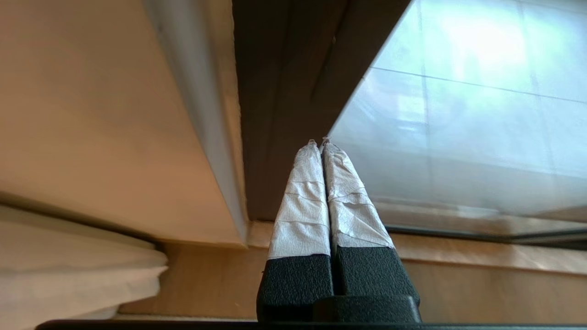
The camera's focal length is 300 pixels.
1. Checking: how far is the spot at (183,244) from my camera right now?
104.9 centimeters
